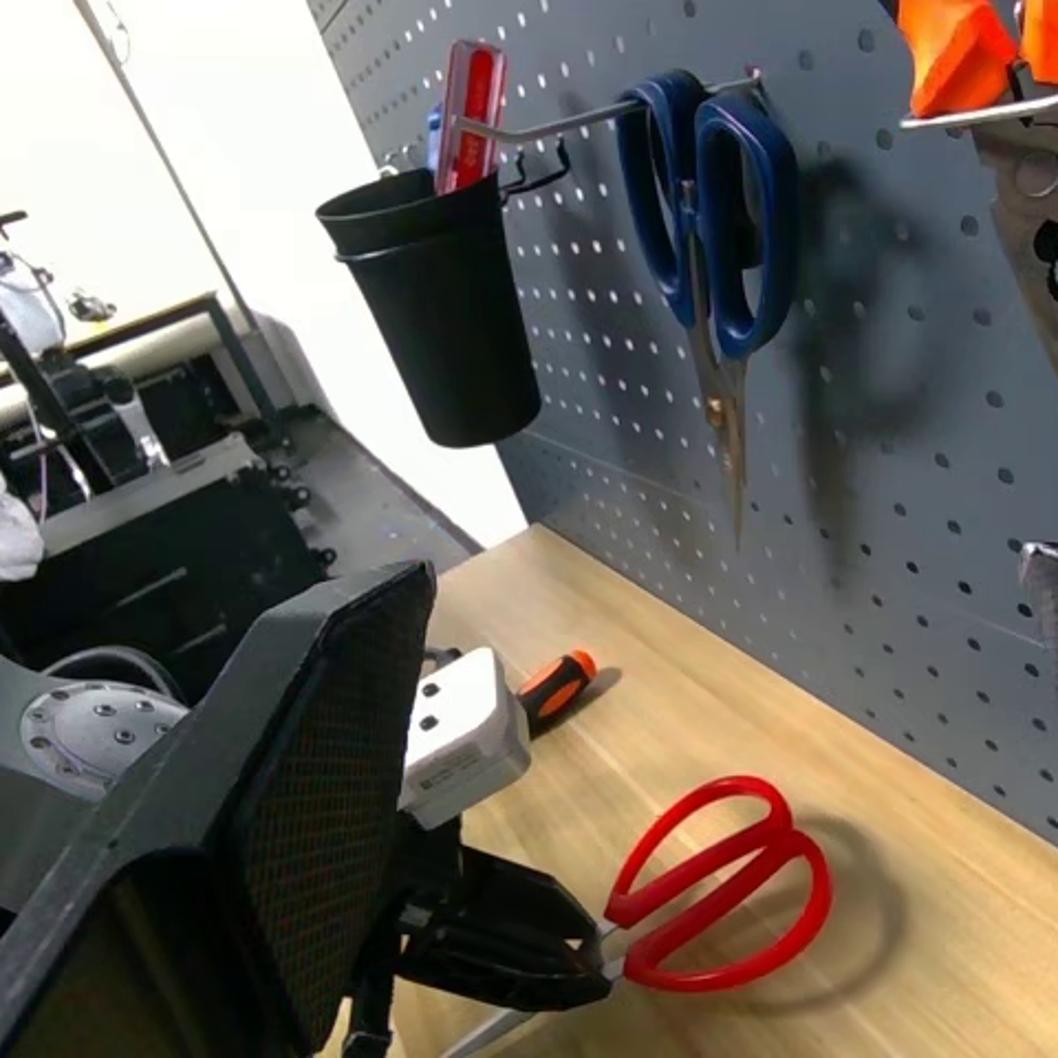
**Question:** Of the two sideways gaps around the handle, is the gap to the left border the larger one?
**Answer:** yes

**Question:** Judging sizes from this photo as if everything were the same distance away, would you underestimate or overestimate the size of the red-handled scissors relative to the handle?
**Answer:** underestimate

**Question:** If the camera's view of one object were obstructed by the other after lining them up, which would be getting obstructed, the handle or the red-handled scissors?
**Answer:** the red-handled scissors

**Question:** To bring the red-handled scissors to the middle of the view, should the image content be dragged right or left?
**Answer:** left

**Question:** With pixel rows counted downward from the top edge, which has the smaller row number, the red-handled scissors or the handle?
**Answer:** the handle

